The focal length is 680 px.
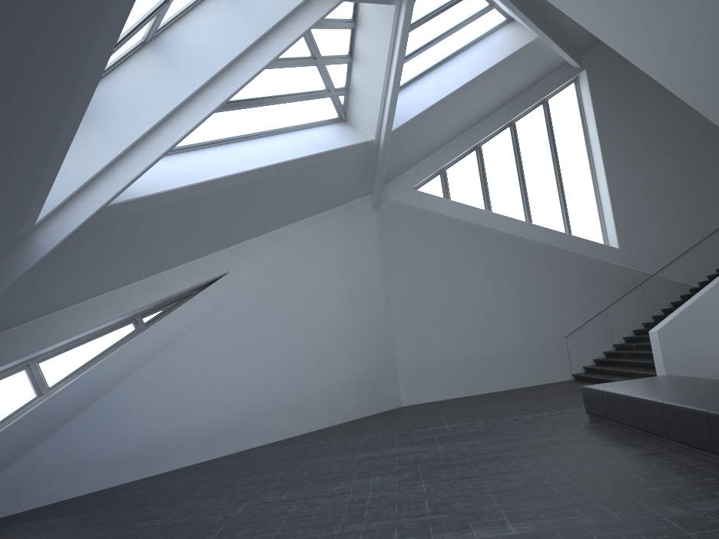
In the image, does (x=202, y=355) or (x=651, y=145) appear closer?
(x=202, y=355)

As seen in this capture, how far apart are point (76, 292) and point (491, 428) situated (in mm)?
7444

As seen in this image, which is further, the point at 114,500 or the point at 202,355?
the point at 202,355

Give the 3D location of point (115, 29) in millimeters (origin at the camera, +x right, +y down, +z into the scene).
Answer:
(-1591, -1567, 4430)

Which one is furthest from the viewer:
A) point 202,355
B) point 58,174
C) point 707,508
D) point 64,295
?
point 202,355

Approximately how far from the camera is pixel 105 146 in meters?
10.1

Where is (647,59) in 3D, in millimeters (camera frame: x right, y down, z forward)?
(5899, -4308, 13891)

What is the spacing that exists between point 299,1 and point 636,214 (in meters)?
14.0

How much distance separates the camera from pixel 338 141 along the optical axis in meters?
16.5

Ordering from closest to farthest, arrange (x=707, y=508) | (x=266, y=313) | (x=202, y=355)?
(x=707, y=508) → (x=202, y=355) → (x=266, y=313)

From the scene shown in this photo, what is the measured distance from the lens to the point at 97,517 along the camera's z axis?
28.4 ft

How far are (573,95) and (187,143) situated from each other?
14.0 metres

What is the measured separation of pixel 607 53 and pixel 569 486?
1861 cm

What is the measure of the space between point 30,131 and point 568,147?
1940 cm

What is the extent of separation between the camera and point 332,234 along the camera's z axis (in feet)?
57.3

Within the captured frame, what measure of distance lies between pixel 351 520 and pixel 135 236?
23.1ft

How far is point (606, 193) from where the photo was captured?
839 inches

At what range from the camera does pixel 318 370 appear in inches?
631

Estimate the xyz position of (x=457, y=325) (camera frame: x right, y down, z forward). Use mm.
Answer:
(2793, 1609, 19438)

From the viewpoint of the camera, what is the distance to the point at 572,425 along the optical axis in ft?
36.1

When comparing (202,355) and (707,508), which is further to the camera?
(202,355)

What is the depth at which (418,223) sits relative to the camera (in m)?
19.6

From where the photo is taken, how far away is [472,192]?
68.4 feet
